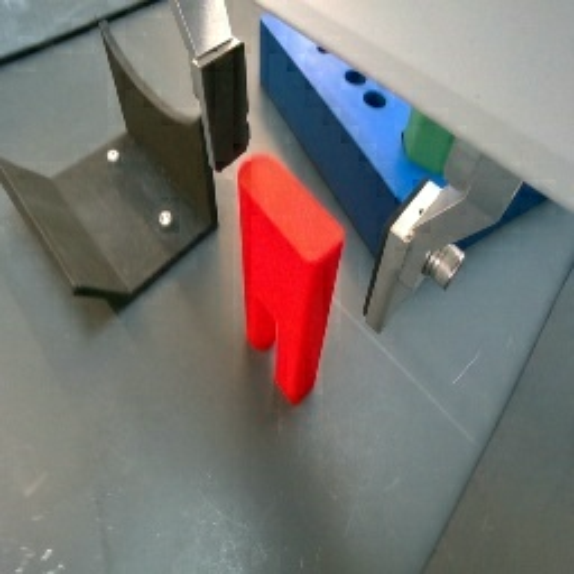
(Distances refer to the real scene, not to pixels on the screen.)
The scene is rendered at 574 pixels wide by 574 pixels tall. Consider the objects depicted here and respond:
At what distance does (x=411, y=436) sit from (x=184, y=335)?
14.7 centimetres

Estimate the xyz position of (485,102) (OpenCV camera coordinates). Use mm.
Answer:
(39, -26, 65)

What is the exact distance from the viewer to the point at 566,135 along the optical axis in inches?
2.32

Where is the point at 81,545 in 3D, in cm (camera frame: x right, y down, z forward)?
(-9.9, 9.7, 17.2)

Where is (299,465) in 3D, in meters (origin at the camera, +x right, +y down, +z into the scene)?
(0.011, 0.074, 0.194)

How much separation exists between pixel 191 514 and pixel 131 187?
192mm

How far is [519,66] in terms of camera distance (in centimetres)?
6.0

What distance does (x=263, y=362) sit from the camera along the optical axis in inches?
8.73

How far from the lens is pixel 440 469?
19.6cm

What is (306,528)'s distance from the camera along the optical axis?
0.180 metres

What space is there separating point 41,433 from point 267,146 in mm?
236

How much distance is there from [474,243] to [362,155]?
10.9 cm

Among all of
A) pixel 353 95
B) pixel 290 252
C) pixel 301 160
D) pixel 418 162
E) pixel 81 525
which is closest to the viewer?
pixel 290 252

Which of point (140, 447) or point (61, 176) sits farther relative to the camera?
point (61, 176)

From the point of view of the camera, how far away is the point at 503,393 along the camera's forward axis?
218 mm

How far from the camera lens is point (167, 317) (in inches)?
9.21

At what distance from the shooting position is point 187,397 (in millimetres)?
209

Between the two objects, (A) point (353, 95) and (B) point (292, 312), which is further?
(A) point (353, 95)

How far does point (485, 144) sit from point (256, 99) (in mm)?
315

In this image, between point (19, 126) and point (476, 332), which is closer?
point (476, 332)

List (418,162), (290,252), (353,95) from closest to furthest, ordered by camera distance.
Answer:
(290,252), (418,162), (353,95)

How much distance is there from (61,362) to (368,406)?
191mm

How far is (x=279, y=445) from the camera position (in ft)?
0.652
